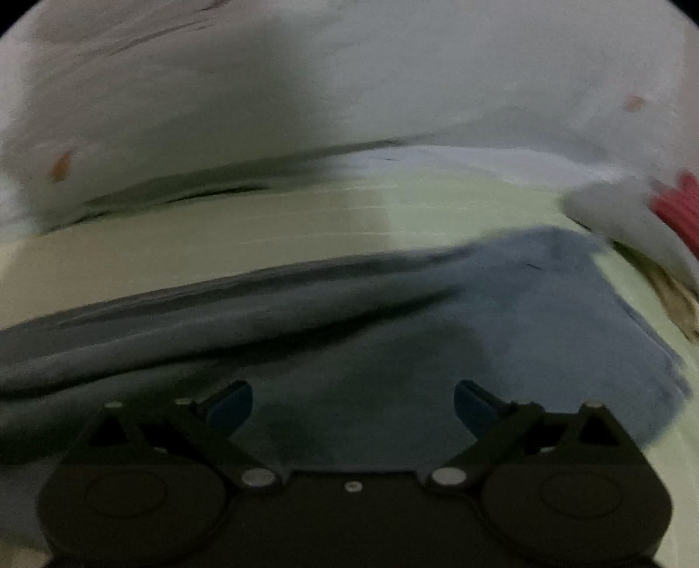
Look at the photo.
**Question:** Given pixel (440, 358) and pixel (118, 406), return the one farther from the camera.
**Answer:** pixel (440, 358)

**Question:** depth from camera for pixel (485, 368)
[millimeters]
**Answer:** 190 millimetres

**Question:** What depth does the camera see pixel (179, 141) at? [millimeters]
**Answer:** 320 millimetres

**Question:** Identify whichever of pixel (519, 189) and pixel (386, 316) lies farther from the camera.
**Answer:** pixel (519, 189)

